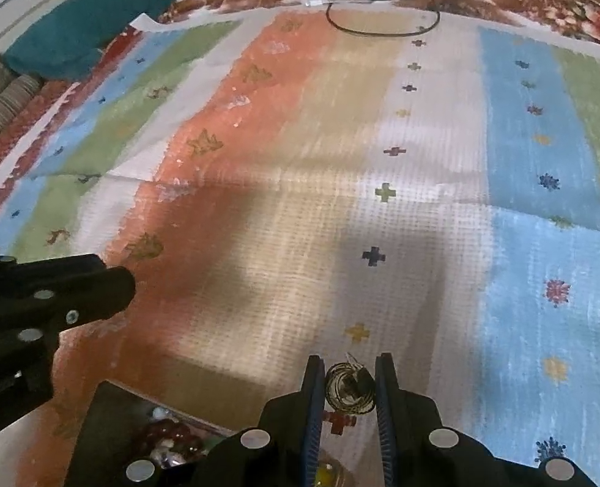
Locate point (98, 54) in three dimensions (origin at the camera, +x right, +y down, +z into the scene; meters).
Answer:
(-0.399, -0.369, 0.586)

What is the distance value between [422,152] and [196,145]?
0.219m

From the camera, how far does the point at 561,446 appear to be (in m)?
0.158

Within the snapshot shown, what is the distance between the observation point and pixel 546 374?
0.616 feet

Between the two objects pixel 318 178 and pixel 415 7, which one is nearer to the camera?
pixel 318 178

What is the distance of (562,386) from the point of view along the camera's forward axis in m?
0.180

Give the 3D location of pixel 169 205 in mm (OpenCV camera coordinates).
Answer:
(-118, -35, 323)

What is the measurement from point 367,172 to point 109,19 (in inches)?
27.05

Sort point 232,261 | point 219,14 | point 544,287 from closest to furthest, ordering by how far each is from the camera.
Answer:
point 544,287, point 232,261, point 219,14

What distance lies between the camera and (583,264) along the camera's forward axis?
0.719 feet

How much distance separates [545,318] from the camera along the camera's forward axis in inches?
8.24

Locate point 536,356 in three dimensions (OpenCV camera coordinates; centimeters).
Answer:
(14.8, 7.0, 19.6)

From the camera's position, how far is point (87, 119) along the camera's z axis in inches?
18.62

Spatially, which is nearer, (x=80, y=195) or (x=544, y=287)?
(x=544, y=287)

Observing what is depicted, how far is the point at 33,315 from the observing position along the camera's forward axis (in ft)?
0.285

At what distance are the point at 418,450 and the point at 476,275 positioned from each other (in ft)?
0.612

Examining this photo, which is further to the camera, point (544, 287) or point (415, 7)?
point (415, 7)

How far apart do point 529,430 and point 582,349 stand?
0.071 meters

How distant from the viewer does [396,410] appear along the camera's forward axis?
86mm

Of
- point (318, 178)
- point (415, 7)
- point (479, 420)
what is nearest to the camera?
point (479, 420)

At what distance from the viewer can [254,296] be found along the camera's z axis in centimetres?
26.1

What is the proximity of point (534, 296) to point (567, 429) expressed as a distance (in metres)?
0.095

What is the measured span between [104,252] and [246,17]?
0.477 m
